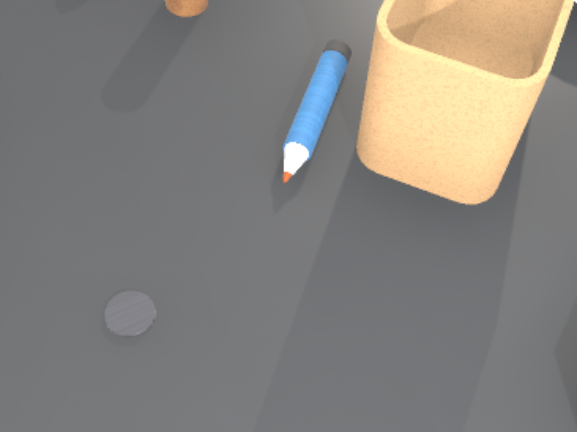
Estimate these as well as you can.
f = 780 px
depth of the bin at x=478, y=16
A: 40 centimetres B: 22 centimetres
A: 40 centimetres
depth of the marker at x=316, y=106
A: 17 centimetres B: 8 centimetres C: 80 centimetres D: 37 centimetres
D: 37 centimetres
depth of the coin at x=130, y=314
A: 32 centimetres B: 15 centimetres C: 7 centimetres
A: 32 centimetres
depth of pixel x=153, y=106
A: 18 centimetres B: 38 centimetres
B: 38 centimetres
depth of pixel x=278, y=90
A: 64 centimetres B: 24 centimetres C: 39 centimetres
C: 39 centimetres
